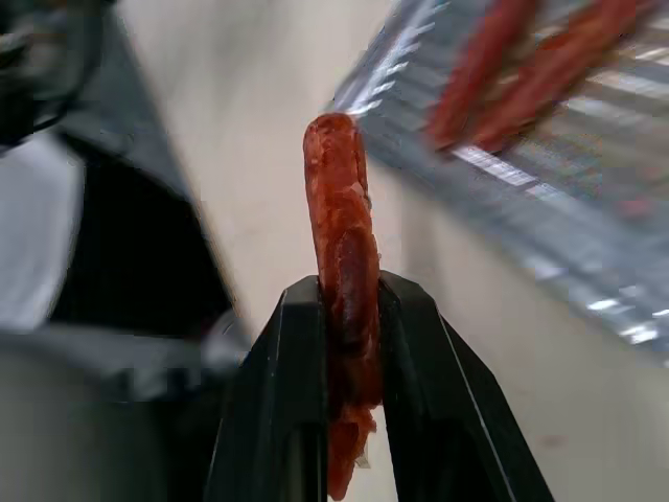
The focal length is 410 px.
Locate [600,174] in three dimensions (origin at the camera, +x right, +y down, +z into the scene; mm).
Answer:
(101, -29, 152)

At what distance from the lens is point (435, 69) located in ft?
0.639

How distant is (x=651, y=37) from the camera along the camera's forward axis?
15.0 centimetres

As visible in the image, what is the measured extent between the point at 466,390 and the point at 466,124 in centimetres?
14.8

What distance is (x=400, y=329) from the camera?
0.069 meters

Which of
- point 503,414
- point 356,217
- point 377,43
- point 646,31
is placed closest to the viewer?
point 503,414

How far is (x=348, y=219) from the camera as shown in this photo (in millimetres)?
84

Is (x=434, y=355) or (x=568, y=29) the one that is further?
(x=568, y=29)

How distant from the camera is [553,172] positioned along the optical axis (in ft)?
0.525

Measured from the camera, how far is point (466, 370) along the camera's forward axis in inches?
2.53

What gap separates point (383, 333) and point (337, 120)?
5.2cm

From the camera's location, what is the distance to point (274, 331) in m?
0.071

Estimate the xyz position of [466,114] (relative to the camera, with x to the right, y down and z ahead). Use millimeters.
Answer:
(61, -60, 181)

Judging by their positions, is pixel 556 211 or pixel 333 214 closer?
pixel 333 214

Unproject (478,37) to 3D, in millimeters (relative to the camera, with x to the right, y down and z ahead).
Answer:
(63, -91, 174)

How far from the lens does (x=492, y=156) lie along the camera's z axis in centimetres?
17.4

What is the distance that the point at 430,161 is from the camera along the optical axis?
0.616ft

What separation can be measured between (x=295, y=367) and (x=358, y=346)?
0.77 inches

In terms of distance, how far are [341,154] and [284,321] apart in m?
0.042

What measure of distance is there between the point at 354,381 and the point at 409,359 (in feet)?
0.059

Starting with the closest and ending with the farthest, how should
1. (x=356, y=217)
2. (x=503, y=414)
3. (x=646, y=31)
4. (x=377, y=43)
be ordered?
(x=503, y=414), (x=356, y=217), (x=646, y=31), (x=377, y=43)

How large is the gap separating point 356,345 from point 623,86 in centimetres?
15.2

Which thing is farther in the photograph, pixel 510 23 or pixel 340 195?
pixel 510 23
